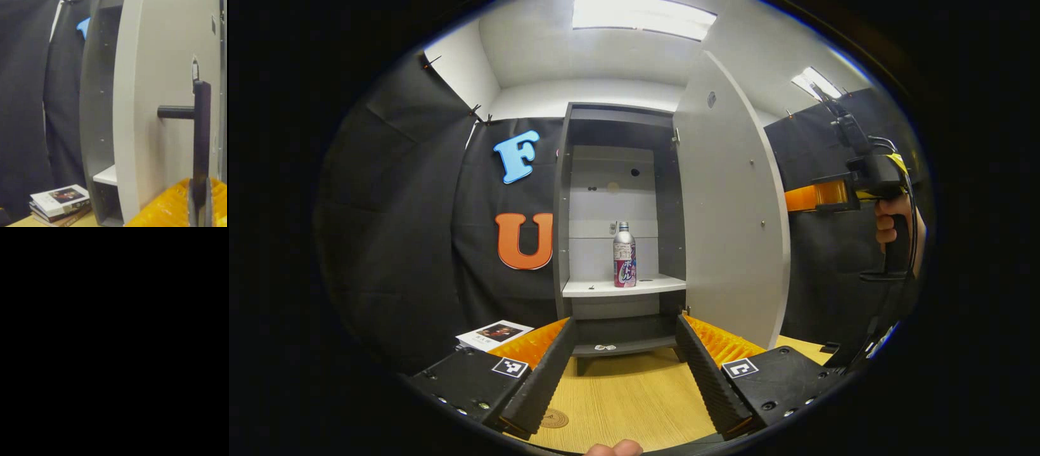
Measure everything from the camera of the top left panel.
estimated depth of the door handle at <201, 134>	11.0 cm
estimated depth of the point at <132, 92>	11.0 cm
estimated depth of the point at <71, 176>	121.9 cm
estimated depth of the point at <71, 0>	124.9 cm
estimated depth of the point at <68, 113>	119.6 cm
estimated depth of the point at <73, 17>	121.8 cm
viewer distance to the point at <85, 86>	57.8 cm
depth at the point at <119, 3>	53.7 cm
